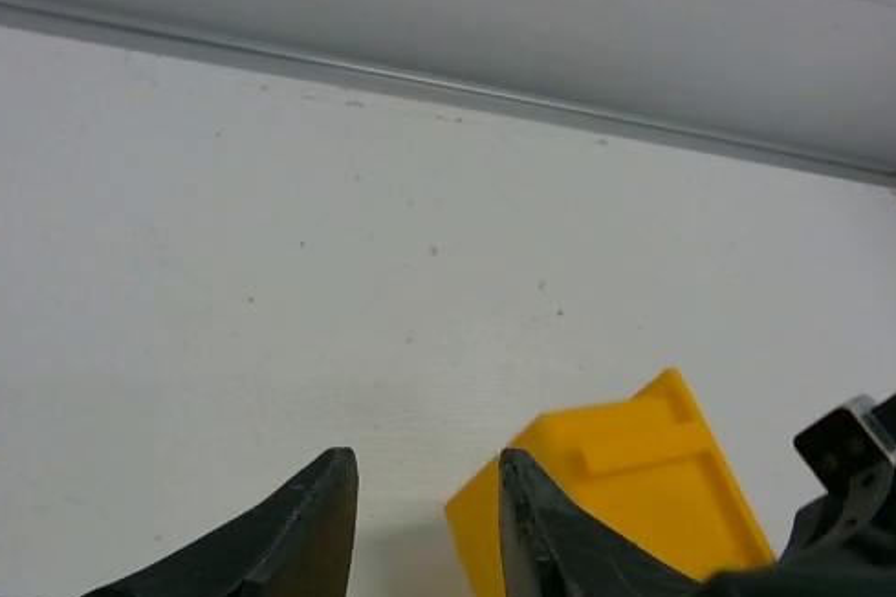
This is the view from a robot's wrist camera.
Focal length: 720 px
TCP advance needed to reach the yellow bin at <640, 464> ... 65 mm
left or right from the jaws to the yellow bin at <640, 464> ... right
